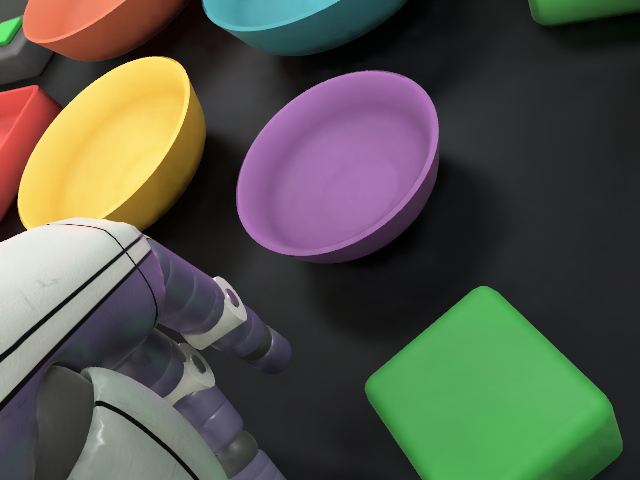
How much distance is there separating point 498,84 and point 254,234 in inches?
5.27

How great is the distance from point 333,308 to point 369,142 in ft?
0.271

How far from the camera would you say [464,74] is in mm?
280

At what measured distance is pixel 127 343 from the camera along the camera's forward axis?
105mm

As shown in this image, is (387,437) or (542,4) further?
(542,4)

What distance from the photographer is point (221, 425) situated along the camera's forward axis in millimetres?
160

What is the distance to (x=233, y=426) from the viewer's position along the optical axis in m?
0.162

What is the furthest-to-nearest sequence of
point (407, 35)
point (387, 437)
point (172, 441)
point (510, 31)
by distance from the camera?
point (407, 35) > point (510, 31) > point (387, 437) > point (172, 441)

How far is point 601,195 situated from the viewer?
216 mm

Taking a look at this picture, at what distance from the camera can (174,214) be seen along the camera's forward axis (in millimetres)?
333

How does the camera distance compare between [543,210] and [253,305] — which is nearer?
[543,210]

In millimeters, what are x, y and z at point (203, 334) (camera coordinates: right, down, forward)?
(-33, 27, 162)

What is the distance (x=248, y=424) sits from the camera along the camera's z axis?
23.9cm

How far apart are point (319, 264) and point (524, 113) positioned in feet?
0.371

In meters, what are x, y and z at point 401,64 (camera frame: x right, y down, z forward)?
(0.044, -0.094, 0.305)

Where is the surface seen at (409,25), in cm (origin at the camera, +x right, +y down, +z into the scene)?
(5.0, -11.9, 31.8)

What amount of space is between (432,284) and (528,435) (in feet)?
0.313

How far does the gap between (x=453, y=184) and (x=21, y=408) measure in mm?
211

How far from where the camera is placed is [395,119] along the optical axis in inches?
10.43

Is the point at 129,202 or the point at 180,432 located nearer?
the point at 180,432

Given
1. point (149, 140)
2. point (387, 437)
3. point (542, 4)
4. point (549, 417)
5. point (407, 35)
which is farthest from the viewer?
point (149, 140)

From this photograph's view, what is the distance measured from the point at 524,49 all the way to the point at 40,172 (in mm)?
286

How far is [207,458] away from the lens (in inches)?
3.41
